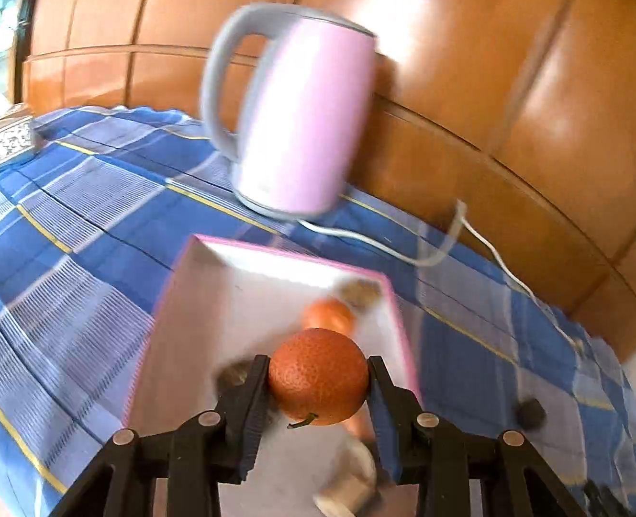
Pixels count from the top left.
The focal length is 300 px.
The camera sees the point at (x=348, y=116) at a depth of 29.3 cm.
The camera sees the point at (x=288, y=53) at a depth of 23.9 cm.
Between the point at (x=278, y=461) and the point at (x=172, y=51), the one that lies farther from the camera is the point at (x=172, y=51).
